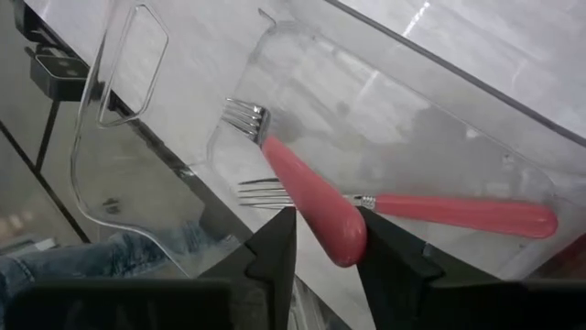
### What distance is there between the spot at (355, 52) and the pink-handled fork near (307, 187)? I need it in cm. Roughly is fine.
13

### Please report the distance between the lens and the pink-handled fork near (307, 187). I need it in cm. Roughly is fine.
11

### What is the distance between the camera and the spot at (563, 168)? I need it in cm. Roughly is fine.
17

